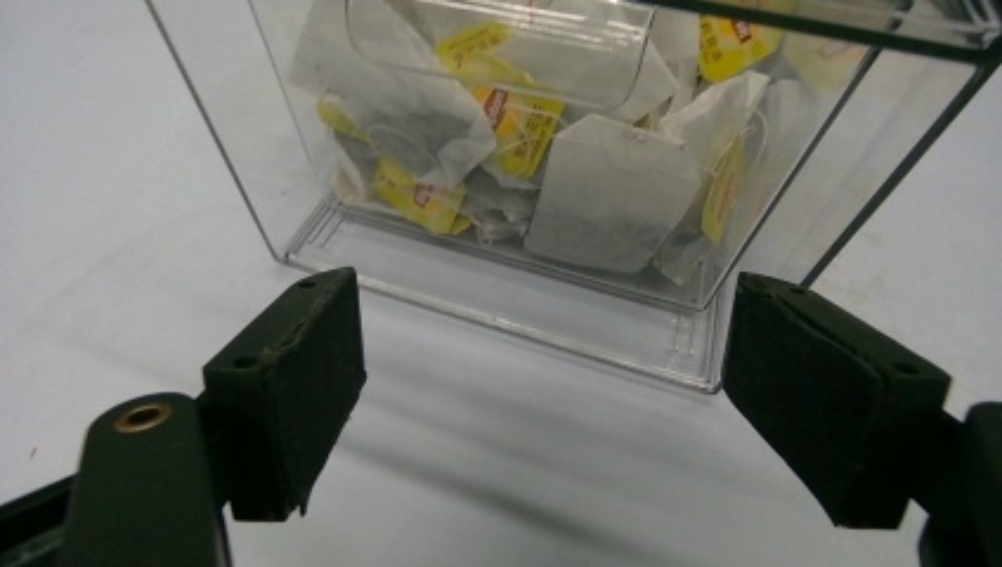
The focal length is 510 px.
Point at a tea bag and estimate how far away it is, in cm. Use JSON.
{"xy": [620, 183], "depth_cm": 14.0}
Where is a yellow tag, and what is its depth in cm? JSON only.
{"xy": [428, 204], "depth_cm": 17.3}
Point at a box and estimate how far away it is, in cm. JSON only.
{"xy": [547, 157], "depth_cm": 14.3}
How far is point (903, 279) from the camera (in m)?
0.187
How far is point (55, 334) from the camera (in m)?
0.166
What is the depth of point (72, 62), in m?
0.260
